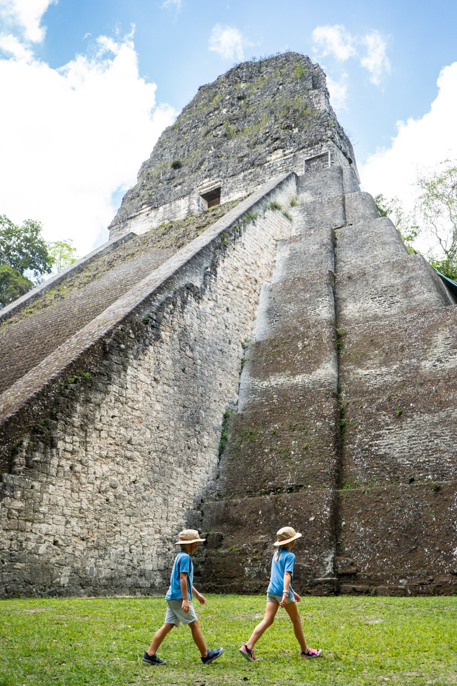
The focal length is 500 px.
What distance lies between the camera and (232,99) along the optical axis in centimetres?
2073

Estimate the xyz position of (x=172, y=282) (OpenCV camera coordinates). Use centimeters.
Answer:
(-101, -107, 888)

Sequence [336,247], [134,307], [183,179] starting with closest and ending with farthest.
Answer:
1. [134,307]
2. [336,247]
3. [183,179]

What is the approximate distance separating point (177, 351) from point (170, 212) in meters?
11.9

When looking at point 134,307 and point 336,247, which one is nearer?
point 134,307

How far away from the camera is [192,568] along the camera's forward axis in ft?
12.3

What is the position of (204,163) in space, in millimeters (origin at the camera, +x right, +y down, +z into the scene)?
(-947, -7045, 19500)

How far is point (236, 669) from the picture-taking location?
351 centimetres

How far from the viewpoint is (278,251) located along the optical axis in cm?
1299

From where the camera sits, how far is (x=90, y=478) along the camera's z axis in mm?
6402

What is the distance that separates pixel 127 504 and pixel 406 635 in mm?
4012

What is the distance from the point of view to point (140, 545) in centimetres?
689

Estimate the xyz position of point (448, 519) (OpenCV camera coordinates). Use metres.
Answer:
(2.70, 2.17, 6.11)

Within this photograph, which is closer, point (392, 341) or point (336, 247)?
point (392, 341)

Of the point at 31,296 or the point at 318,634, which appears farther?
the point at 31,296

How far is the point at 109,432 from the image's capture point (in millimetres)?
6832

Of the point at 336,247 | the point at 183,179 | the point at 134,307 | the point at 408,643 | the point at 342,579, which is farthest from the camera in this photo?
the point at 183,179

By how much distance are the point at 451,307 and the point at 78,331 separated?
6.75 meters

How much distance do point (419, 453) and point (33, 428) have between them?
5.14 meters

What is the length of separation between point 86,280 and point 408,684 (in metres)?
12.5

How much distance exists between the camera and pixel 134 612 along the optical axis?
16.8 ft

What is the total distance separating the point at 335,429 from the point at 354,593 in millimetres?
2423

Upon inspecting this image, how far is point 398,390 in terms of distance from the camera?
7.94 metres
